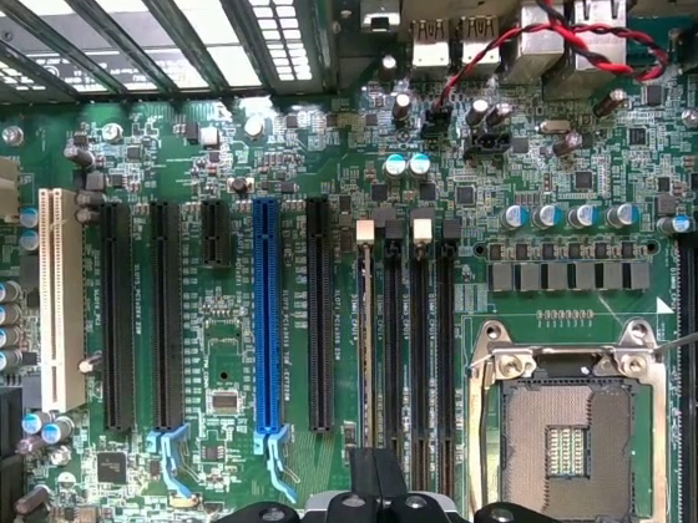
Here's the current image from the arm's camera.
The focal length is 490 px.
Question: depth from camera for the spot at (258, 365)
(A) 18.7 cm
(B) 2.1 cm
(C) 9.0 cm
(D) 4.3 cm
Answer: (A) 18.7 cm

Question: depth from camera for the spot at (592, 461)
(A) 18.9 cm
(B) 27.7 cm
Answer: (A) 18.9 cm

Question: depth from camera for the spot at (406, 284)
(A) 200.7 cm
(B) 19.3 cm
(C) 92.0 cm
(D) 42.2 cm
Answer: (B) 19.3 cm

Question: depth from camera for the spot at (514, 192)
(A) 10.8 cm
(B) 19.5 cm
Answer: (B) 19.5 cm

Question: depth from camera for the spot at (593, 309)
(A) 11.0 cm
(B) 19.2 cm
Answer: (B) 19.2 cm

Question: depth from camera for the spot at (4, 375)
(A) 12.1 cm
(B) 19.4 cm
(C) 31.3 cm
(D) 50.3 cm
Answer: (B) 19.4 cm

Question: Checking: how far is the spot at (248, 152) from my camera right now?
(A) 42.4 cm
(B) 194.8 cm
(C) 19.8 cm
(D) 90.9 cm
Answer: (C) 19.8 cm

